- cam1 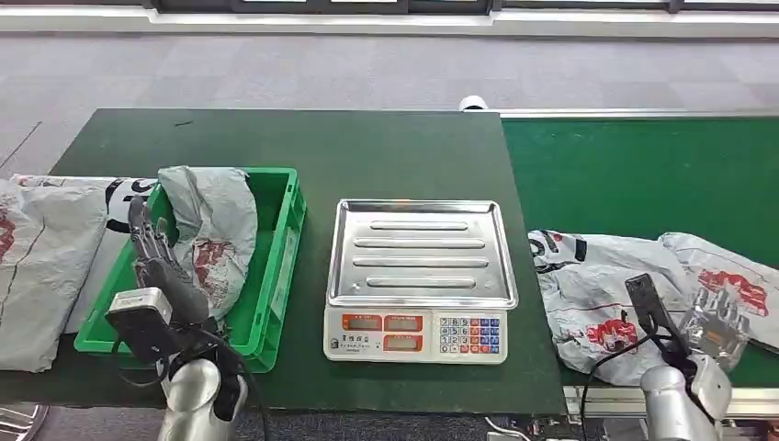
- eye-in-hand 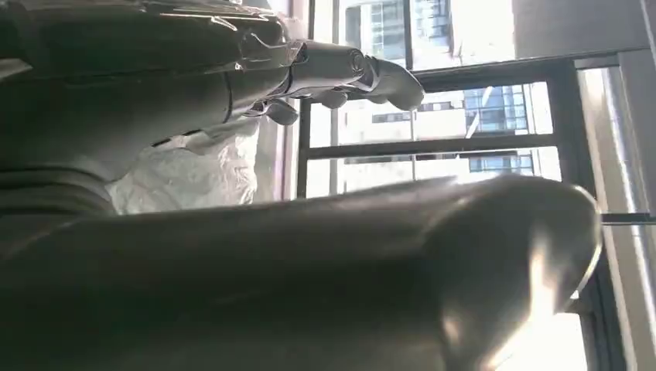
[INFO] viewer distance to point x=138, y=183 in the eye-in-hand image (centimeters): 32.0
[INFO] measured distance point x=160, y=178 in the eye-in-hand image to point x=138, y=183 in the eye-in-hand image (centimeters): 2.0
